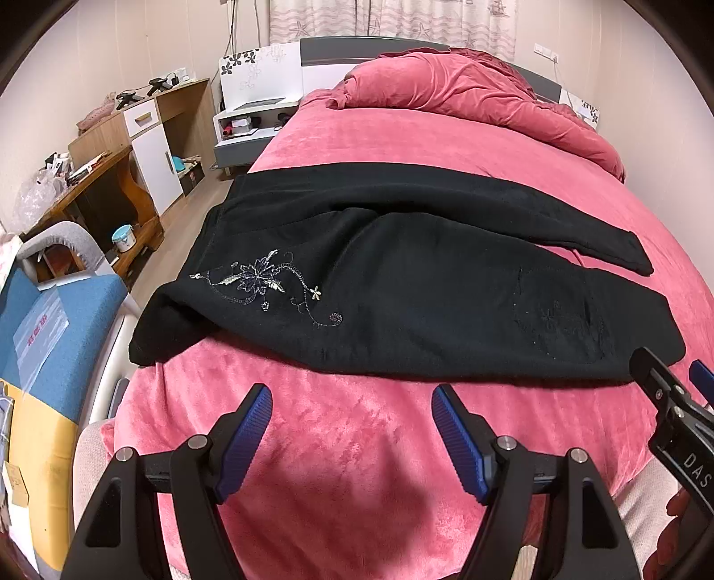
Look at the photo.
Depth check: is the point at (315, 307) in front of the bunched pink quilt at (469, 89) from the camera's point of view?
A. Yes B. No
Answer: A. Yes
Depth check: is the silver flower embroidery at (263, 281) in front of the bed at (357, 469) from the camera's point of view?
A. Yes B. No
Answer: B. No
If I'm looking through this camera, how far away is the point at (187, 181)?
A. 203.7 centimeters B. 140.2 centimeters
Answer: B. 140.2 centimeters
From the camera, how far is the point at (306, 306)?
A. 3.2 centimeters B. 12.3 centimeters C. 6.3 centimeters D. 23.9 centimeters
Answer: D. 23.9 centimeters
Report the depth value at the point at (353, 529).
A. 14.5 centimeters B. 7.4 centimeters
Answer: A. 14.5 centimeters
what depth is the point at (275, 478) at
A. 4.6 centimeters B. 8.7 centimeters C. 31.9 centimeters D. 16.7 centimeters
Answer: D. 16.7 centimeters
